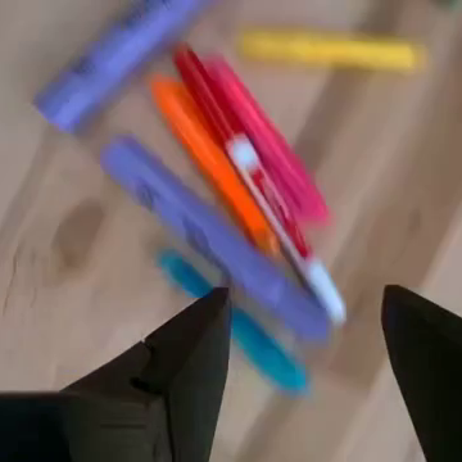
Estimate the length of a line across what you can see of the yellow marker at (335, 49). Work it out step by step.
Real span ≈ 8.7 cm
Endpoints: (240, 42), (425, 56)
Span in the image = √((425 - 240)² + (56 - 42)²) = 186 px
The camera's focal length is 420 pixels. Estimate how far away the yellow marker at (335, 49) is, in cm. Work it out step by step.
Depth = focal length × real span / span in the image = 420 × 8.7 / 186 = 19.6 cm
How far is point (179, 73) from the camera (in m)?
0.183
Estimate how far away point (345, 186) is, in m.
0.194
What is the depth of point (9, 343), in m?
0.175
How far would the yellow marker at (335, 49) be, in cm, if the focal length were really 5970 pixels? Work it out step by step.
Depth = focal length × real span / span in the image = 5970 × 8.7 / 186 = 279.2 cm
